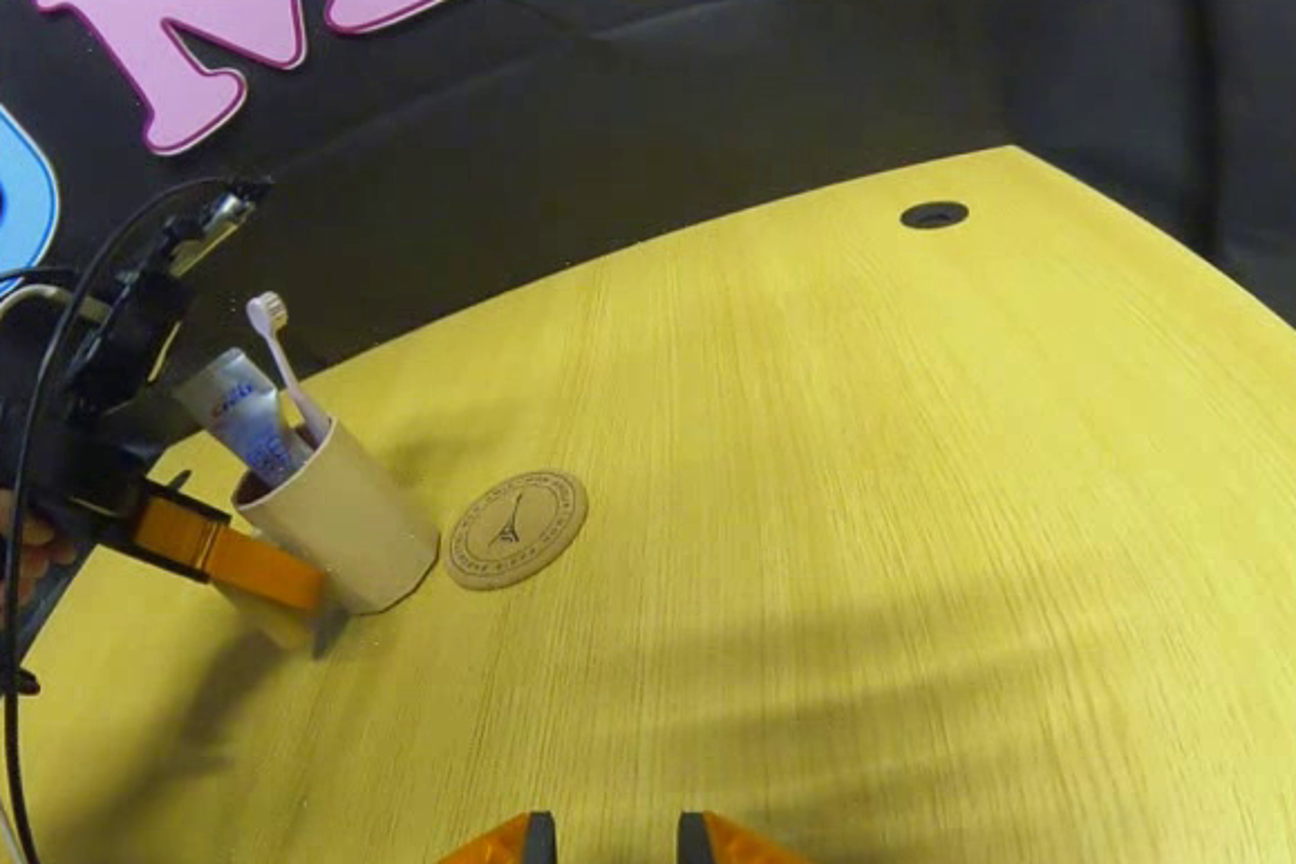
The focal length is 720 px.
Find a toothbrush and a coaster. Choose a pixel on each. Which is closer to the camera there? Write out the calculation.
Toothbrush: pixel (271, 323), depth: about 33.2 cm
Coaster: pixel (520, 524), depth: about 39.6 cm
Comparison: 33.2 < 39.6
Closer to the camera: toothbrush
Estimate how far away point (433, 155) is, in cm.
55.1
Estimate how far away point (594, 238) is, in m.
0.634
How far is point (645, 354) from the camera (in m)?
0.481
